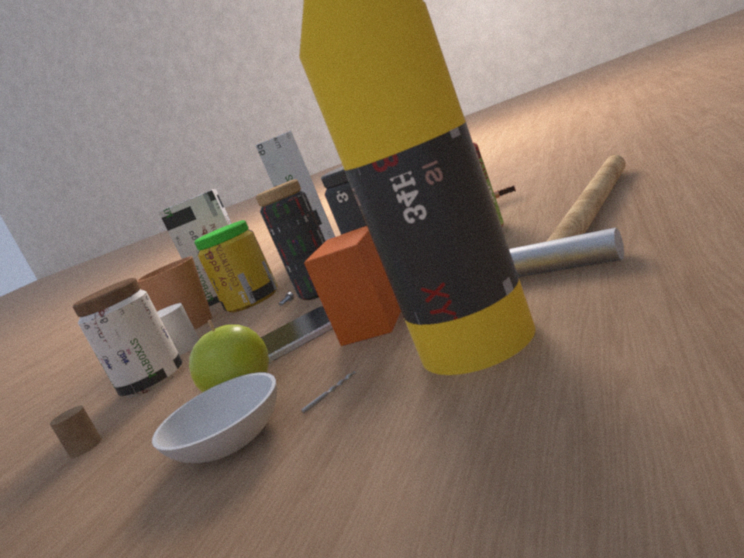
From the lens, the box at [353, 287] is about 0.511 m away.
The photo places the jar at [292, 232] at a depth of 0.706 m.
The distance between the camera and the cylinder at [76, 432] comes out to 0.526 m.
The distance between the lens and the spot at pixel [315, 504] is 0.316 m.
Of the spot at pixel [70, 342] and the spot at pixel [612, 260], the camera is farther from the spot at pixel [70, 342].
